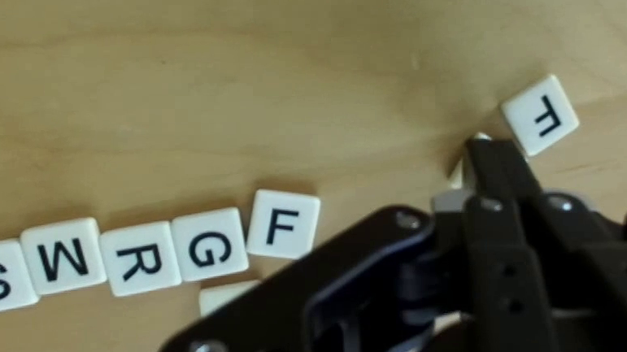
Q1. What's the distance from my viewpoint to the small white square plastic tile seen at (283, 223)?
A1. approx. 17.0 cm

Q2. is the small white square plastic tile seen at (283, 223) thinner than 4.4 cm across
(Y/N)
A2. Y

